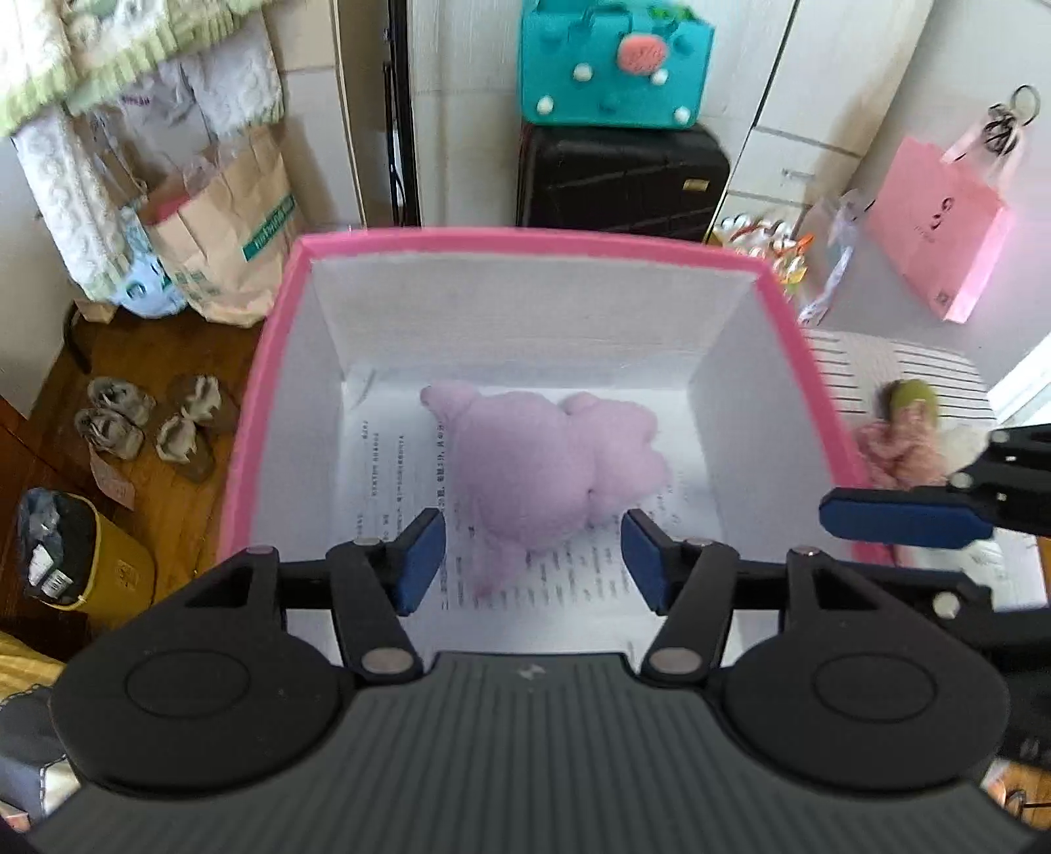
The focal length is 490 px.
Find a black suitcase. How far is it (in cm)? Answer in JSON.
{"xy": [592, 179], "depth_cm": 73.3}
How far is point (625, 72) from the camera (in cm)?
60.7
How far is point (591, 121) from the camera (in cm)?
69.0
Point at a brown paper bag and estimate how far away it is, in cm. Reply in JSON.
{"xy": [224, 247], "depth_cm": 74.8}
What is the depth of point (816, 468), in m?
0.169
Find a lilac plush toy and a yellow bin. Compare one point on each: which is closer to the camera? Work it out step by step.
Lilac plush toy: pixel (538, 470), depth ≈ 21.5 cm
Yellow bin: pixel (125, 564), depth ≈ 64.5 cm
Comparison: 21.5 < 64.5
Answer: lilac plush toy
